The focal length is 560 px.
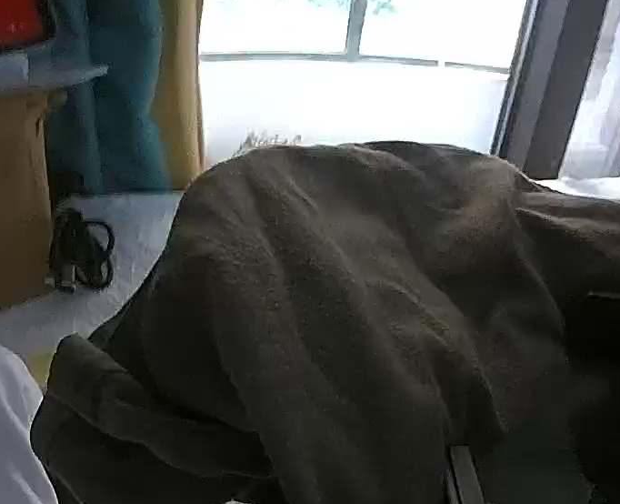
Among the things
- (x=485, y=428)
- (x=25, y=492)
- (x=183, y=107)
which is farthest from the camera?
(x=183, y=107)

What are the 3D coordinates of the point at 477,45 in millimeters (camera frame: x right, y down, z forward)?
(653, -856, 2100)

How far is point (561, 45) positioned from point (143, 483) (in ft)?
1.96

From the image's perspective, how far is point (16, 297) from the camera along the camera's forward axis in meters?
0.29

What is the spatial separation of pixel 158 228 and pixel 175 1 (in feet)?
0.54

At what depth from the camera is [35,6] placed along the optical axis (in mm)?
291

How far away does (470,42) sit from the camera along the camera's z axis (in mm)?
2081

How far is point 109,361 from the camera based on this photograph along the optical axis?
111mm

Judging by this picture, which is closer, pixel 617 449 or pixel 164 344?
pixel 164 344

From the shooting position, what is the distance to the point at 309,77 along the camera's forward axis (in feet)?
6.14

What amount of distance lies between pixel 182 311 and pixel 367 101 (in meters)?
1.94

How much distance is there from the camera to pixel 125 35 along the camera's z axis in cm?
32.7

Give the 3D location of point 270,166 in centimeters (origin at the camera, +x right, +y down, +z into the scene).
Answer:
(-1.0, -2.1, 13.7)

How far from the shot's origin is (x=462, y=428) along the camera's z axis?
0.386 feet

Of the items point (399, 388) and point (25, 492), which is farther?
point (25, 492)

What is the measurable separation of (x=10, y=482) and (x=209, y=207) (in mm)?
141

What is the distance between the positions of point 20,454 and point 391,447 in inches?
6.20

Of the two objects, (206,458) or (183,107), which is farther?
(183,107)

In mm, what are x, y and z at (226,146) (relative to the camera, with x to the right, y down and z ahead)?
(-279, -353, 1824)

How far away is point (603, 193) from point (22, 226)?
0.57 meters

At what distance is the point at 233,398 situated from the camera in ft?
0.34

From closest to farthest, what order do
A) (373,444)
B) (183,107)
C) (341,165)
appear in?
(373,444), (341,165), (183,107)

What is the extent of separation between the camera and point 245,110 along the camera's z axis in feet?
5.99
